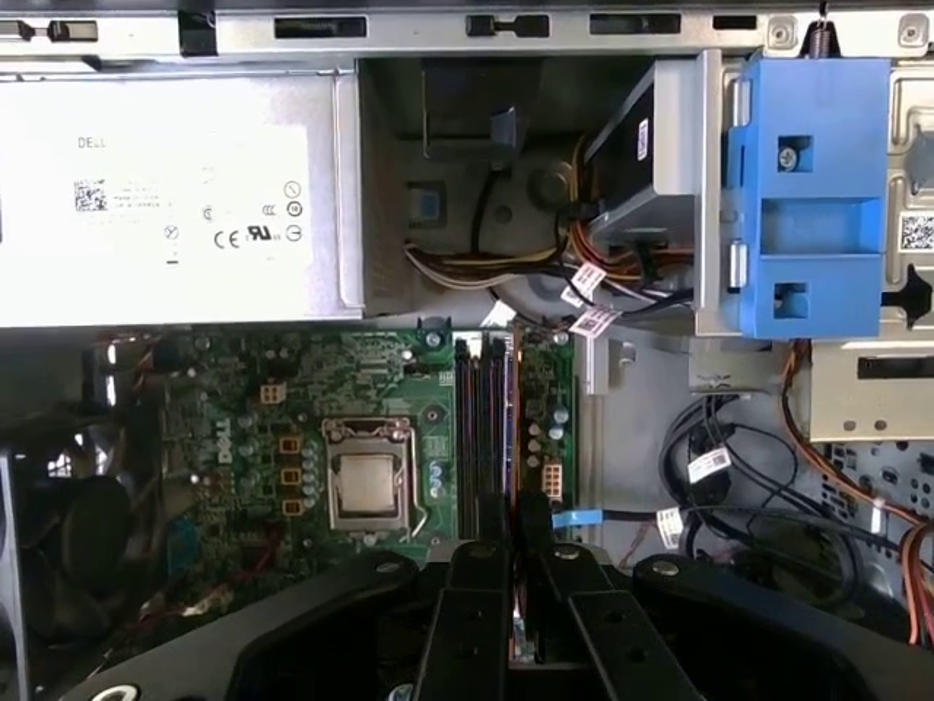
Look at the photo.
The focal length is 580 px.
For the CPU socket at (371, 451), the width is 4.8 cm.
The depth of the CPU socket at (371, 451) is 33.0 cm.
